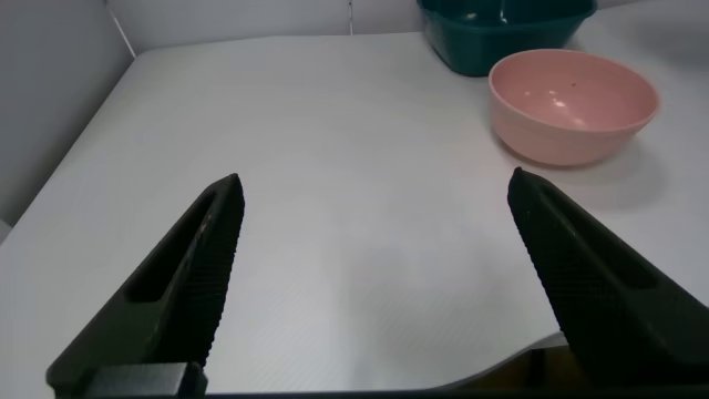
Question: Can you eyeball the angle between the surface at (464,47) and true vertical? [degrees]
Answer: 23

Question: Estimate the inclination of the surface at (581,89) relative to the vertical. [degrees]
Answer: 15

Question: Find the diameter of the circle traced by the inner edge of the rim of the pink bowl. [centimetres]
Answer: 13.2

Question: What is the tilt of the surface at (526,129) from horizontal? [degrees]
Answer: 76

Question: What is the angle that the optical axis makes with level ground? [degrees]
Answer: 47

